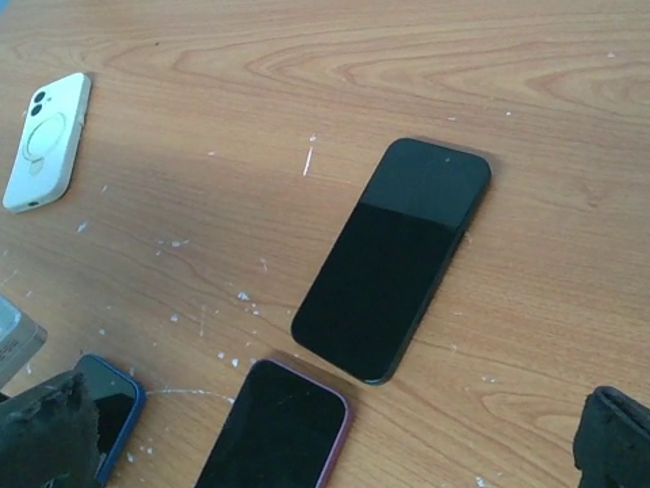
The distance between the camera and the spot at x=80, y=289 comes out to 42.9 centimetres.
Comparing the spot at x=647, y=438 and the spot at x=649, y=157, the more distant object is the spot at x=649, y=157.
The z-distance from the camera to the spot at x=429, y=384 is 28.2 centimetres.
The camera is separated from the spot at x=605, y=113 by 29.9 centimetres.
In camera coordinates, the spot at x=12, y=199 has a depth of 50.3 centimetres.
